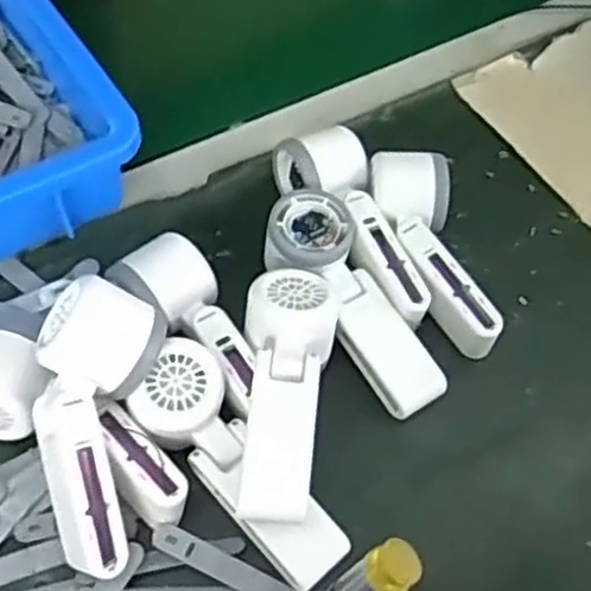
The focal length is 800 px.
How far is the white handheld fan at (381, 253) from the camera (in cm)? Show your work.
Endpoints: (275, 147), (430, 302)
Actual size ≈ 15.7 cm
Apparent size = √((430 − 275)² + (302 − 147)²) = 219 px
Distance from the camera = focal length × actual size ÷ apparent size = 800 × 15.7 ÷ 219 = 57.4 cm
